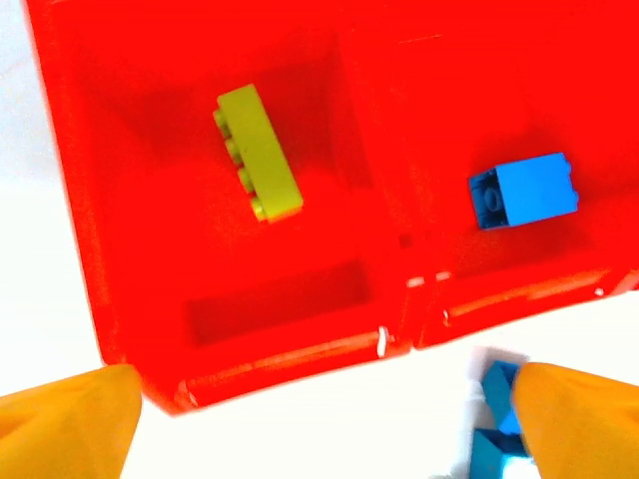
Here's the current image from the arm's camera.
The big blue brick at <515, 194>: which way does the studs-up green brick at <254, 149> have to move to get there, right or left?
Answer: right
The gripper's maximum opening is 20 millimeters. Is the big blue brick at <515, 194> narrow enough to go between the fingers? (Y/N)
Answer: N.
